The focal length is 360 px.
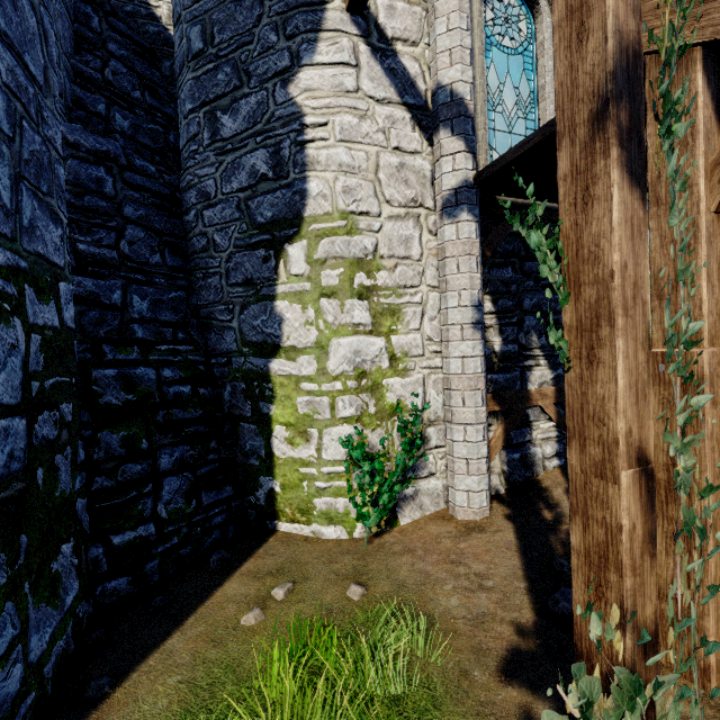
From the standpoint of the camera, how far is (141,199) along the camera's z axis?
5797 mm

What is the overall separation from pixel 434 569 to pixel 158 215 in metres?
6.72

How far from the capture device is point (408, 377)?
18.1ft

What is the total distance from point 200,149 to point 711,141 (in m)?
6.47

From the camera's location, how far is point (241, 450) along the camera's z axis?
586cm

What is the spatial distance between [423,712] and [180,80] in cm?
903

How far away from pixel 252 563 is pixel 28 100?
5.47 metres

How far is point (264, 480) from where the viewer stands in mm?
5691

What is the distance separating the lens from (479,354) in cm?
528

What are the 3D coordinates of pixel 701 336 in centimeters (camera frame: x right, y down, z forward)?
(256, -17, 270)

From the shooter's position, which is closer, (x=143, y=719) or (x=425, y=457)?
(x=143, y=719)

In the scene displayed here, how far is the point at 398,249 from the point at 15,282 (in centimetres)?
434

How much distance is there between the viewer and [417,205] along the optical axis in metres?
5.55

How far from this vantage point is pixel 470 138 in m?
5.19

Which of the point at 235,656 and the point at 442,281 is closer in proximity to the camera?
the point at 235,656

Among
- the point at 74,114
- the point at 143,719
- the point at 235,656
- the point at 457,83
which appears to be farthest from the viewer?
the point at 74,114

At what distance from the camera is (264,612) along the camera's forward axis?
384cm

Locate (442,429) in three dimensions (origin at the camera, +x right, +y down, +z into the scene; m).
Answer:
(1.32, 1.11, 5.75)

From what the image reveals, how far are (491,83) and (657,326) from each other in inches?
220

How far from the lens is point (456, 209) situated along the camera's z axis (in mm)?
5211

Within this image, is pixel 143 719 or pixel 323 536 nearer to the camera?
pixel 143 719

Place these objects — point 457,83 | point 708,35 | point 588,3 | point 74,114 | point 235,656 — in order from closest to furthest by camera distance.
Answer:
point 588,3
point 708,35
point 235,656
point 457,83
point 74,114

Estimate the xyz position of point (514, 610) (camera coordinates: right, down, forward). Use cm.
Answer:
(156, 253, 364)
